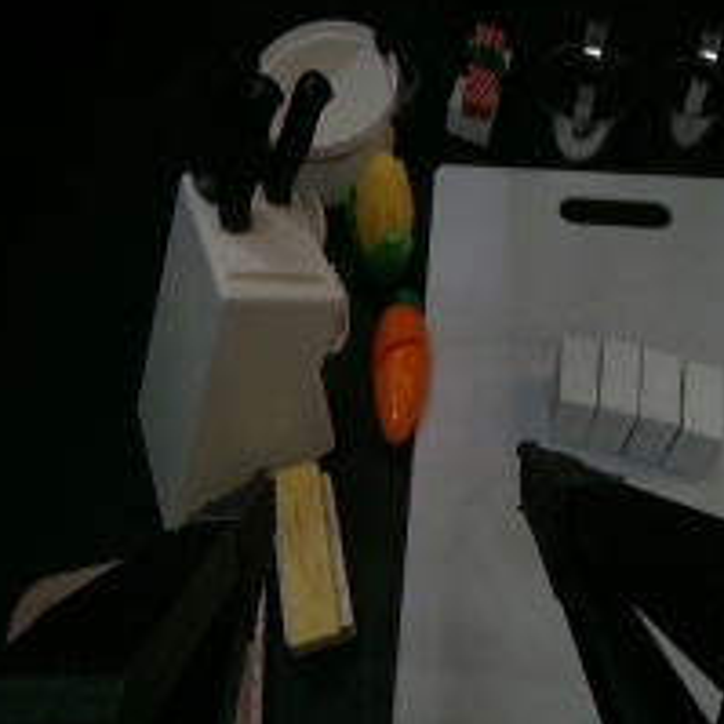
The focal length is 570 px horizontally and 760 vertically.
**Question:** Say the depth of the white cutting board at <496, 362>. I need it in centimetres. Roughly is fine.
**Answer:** 37 cm

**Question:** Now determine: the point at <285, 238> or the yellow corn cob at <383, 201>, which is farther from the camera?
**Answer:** the yellow corn cob at <383, 201>

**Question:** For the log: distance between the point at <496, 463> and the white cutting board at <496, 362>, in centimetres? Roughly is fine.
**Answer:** 6 cm

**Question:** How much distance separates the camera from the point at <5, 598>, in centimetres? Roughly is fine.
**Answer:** 34 cm

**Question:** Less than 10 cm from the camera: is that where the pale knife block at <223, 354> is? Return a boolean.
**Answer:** false

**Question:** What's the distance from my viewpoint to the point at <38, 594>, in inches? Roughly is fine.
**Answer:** 13 in

